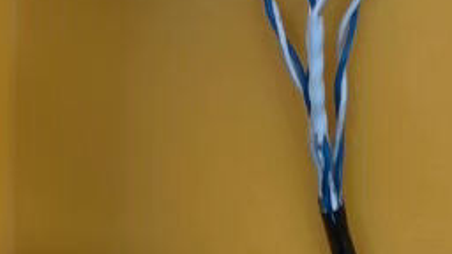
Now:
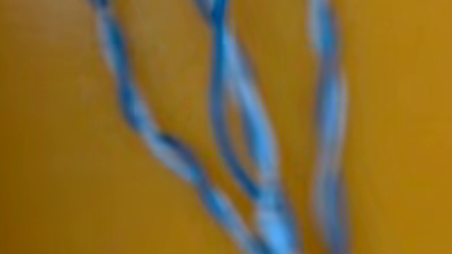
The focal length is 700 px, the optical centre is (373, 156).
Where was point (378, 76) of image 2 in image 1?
out of view
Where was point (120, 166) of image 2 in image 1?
out of view
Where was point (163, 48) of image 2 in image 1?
out of view
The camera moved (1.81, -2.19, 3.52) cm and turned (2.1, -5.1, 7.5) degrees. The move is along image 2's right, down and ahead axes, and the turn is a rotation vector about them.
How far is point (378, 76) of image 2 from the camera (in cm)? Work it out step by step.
Same point in image 1: out of view, so can't triangulate
Depth ≈ 8.6 cm
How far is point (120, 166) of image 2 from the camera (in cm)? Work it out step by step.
Same point in image 1: out of view, so can't triangulate
Depth ≈ 8.9 cm
